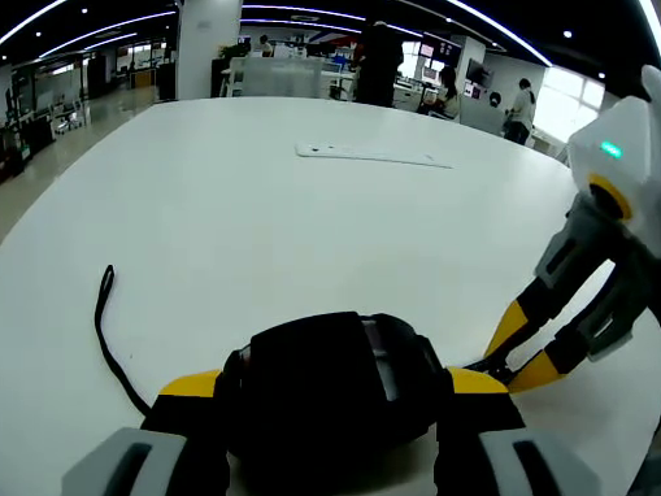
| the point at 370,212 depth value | 29.7 cm. |
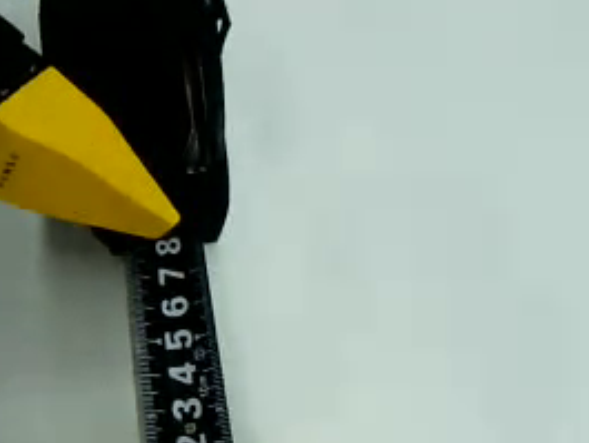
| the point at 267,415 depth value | 12.9 cm. |
